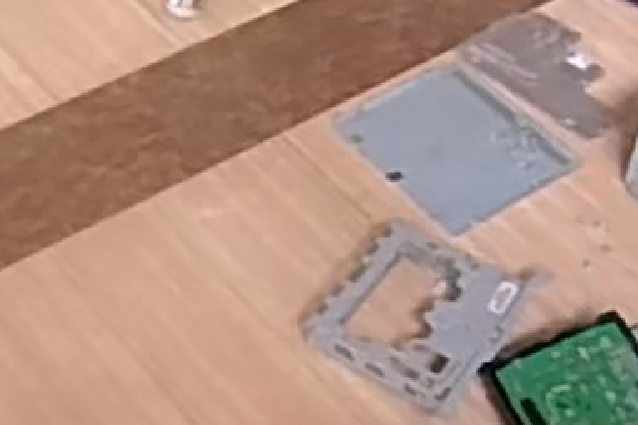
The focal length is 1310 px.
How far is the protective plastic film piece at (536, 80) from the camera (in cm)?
126.7
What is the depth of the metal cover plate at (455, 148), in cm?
120.0
